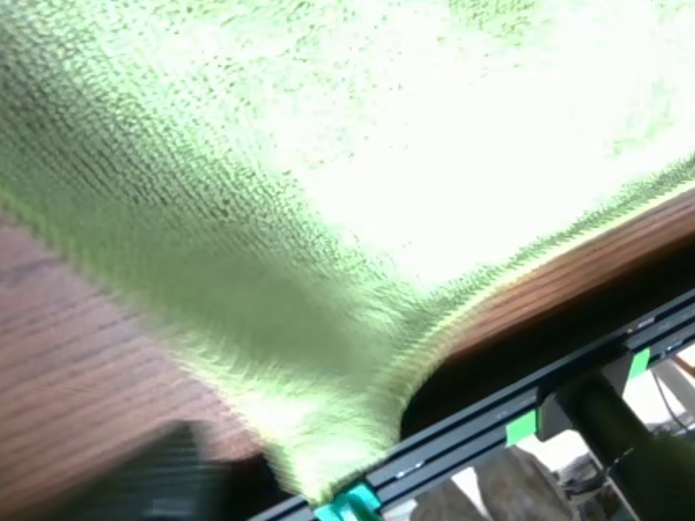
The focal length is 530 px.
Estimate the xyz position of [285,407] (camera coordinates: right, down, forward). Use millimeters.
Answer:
(-20, 50, 184)

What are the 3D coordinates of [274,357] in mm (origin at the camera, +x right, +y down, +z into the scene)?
(-22, 30, 170)

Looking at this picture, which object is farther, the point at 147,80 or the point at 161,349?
the point at 161,349

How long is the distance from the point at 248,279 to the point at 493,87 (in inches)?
3.21

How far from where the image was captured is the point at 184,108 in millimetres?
110

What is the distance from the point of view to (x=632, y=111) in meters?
0.151

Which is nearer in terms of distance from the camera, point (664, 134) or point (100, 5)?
point (100, 5)

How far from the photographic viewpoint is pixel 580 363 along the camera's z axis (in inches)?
8.16

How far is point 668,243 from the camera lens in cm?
21.0

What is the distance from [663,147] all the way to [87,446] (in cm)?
20.9

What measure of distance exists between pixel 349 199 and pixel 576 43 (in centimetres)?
7.1

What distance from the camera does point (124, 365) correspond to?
0.153 meters

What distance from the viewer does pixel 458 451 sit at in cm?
22.0

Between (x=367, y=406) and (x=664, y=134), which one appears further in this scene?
(x=367, y=406)

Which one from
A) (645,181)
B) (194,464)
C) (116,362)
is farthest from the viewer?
(645,181)

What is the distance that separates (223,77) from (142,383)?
9.5cm

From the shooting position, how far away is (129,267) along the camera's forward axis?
5.20 inches

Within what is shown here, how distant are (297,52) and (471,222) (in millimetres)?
77

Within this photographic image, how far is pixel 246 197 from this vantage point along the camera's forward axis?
129 mm

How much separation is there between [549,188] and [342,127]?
0.246 feet

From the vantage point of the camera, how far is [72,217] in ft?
0.390

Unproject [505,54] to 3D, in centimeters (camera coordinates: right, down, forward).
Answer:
(3.8, -5.0, 12.4)

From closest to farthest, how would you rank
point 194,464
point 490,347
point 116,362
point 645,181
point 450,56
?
point 194,464, point 450,56, point 116,362, point 645,181, point 490,347
